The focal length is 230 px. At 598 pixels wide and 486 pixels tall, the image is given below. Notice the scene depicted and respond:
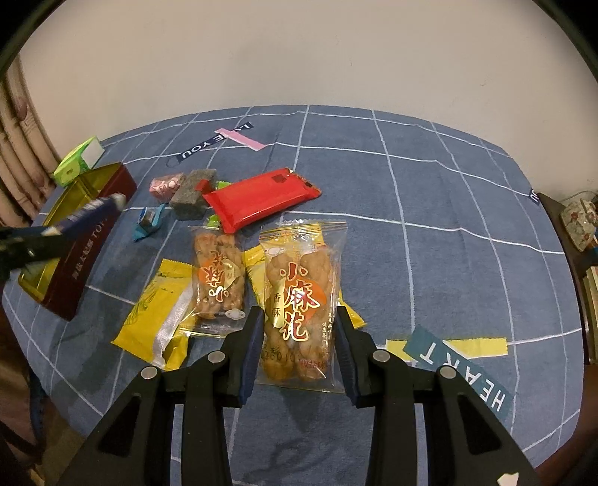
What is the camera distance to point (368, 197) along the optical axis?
239mm

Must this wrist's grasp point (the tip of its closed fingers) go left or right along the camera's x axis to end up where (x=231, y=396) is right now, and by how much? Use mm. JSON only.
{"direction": "left", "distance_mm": 23}

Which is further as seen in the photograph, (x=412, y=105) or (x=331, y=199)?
(x=412, y=105)

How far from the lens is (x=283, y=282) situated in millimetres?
114

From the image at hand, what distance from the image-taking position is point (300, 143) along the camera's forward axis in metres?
0.301

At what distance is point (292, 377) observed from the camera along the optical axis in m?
0.095

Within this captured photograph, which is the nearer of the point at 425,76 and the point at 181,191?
the point at 181,191

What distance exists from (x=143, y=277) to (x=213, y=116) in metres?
0.362

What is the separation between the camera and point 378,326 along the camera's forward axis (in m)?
0.165

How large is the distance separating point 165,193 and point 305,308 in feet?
0.750

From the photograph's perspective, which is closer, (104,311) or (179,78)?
(104,311)

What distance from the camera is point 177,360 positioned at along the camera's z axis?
5.63 inches

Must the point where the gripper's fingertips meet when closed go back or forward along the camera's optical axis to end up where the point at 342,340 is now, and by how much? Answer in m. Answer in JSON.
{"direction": "back", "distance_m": 0.040}

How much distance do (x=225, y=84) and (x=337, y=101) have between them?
9.19 inches

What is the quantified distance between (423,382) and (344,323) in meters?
0.044

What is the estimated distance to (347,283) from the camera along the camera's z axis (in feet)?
0.610

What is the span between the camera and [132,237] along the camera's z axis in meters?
0.229

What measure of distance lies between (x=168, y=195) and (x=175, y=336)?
0.172m

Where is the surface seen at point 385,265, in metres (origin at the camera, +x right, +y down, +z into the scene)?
(0.078, 0.010, 0.193)

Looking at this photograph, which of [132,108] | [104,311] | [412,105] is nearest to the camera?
[104,311]

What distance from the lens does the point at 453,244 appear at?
201mm

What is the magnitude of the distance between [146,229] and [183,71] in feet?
1.280

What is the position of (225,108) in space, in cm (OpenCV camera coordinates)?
(-15.7, -31.4, 40.8)

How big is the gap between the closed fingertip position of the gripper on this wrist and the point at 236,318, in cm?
5.9

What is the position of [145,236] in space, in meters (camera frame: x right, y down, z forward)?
(-0.178, -0.021, 0.227)

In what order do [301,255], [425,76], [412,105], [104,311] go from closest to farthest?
[301,255], [104,311], [425,76], [412,105]

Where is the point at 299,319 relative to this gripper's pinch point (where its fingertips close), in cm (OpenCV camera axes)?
(-0.1, -0.6, -2.6)
